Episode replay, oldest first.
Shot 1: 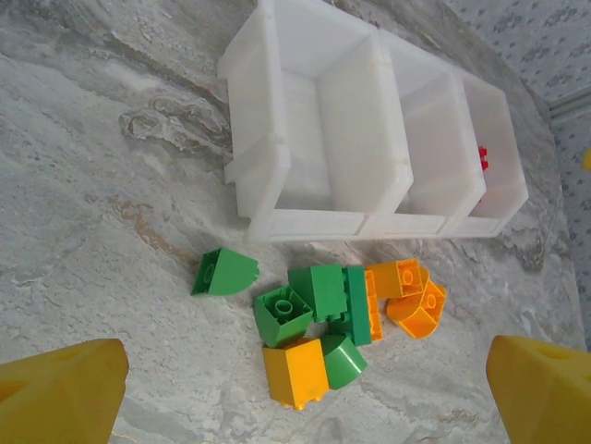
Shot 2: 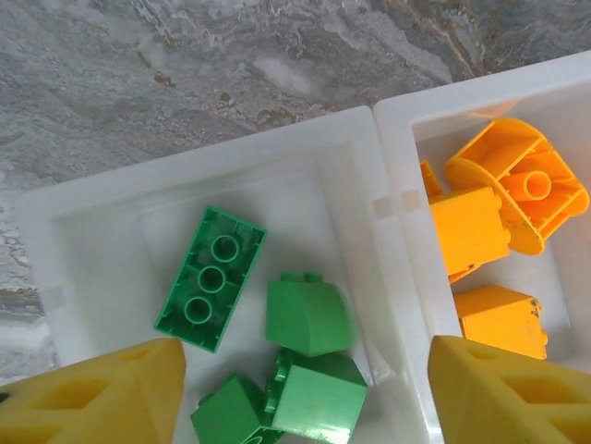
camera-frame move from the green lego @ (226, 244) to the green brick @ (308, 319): 3.9 centimeters to the right, 3.1 centimeters down and 1.9 centimeters back
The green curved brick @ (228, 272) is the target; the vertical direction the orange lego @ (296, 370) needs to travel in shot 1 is up.
